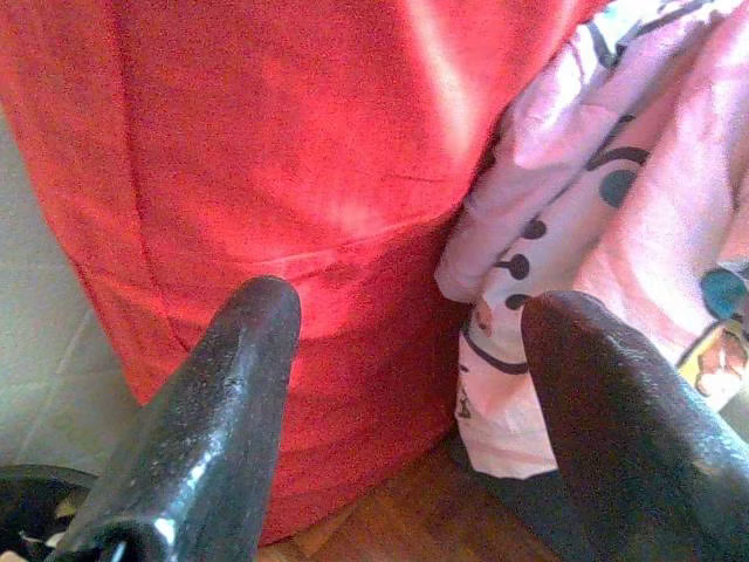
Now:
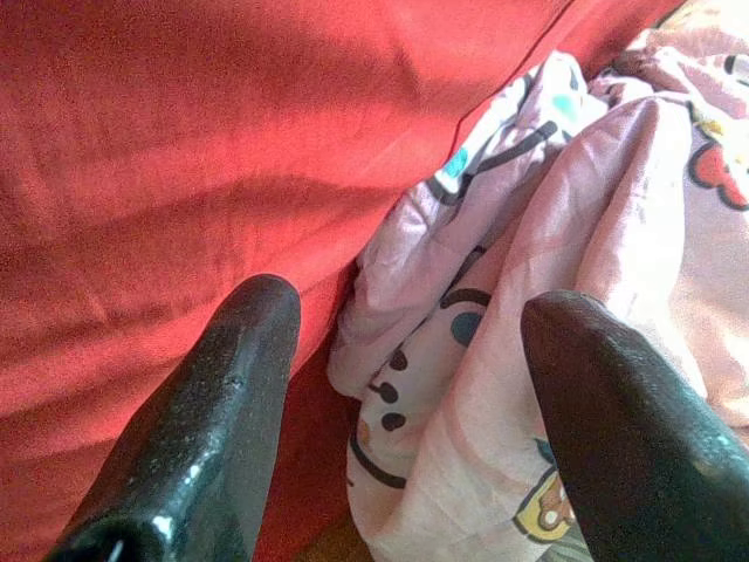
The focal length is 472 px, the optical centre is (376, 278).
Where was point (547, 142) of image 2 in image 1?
[712, 5]
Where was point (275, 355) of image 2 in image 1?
on the gripper
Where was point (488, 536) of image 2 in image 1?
hidden
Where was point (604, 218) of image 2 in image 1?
out of view
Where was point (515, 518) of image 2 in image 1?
hidden
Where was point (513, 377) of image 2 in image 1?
[688, 206]
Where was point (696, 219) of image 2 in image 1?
out of view
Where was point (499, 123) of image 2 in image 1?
out of view
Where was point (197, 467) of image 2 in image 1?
on the gripper
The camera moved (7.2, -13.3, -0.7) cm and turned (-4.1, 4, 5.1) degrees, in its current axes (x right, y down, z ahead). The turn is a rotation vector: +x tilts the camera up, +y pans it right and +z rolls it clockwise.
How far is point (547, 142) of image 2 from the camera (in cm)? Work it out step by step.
In image 1: (712, 5)
Lens distortion: small
With the camera's turn undone = (712, 5) rotated by (4.1, -4, -5.1) degrees = (652, -56)
Disparity in y = -56 - 142 = -198 px
Pixels from centre = -56 - 278 = -334 px
Depth = (focal length * move down - pixels from centre * move ahead) / disparity = (472 * (-13.3) - (-334) * (-0.7)) / (-198) = (-6277.6 - 233.8) / (-198) = -6511.4 / (-198) = 32.9 cm
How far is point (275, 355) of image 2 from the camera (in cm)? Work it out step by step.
In image 1: it moves with the camera, so can't triangulate
Depth by eye ≈ 8.2 cm
